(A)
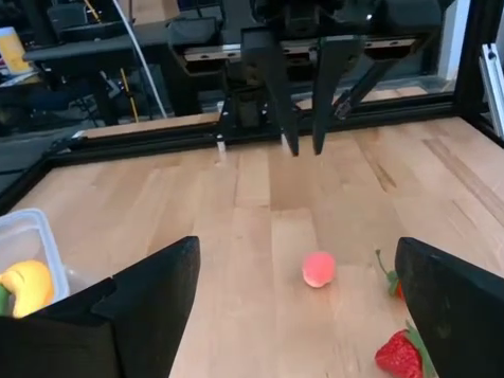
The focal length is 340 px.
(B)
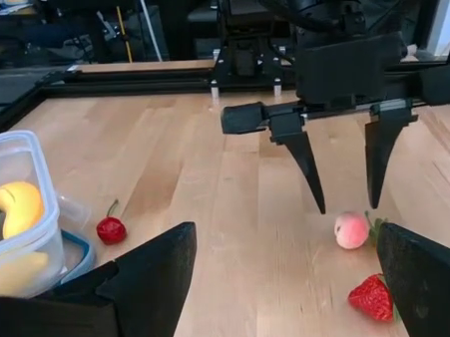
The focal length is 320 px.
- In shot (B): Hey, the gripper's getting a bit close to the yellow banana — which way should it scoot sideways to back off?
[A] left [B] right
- B
